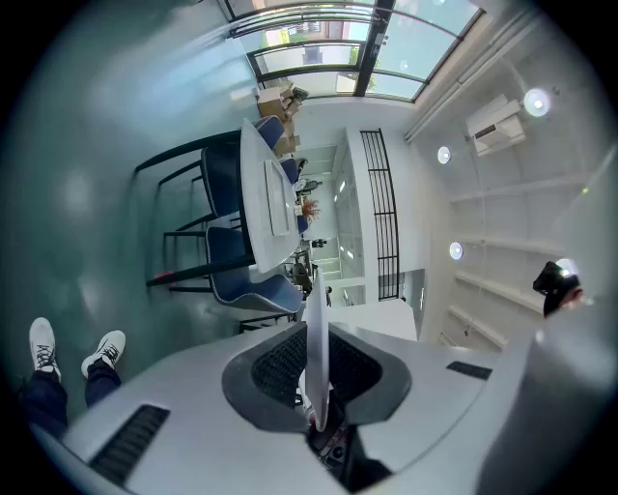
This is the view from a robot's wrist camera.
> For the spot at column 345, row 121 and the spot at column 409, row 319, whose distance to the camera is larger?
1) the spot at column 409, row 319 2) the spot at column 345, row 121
2
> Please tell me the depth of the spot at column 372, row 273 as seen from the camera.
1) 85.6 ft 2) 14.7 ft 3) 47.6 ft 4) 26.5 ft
2
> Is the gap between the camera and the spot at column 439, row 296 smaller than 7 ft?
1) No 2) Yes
1
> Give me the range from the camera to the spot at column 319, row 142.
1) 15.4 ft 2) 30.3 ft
1
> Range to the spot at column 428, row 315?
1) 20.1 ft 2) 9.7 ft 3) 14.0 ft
3
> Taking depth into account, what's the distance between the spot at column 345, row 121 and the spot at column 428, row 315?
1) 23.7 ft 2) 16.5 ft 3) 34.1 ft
1
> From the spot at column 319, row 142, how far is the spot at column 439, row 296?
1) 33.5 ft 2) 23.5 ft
2
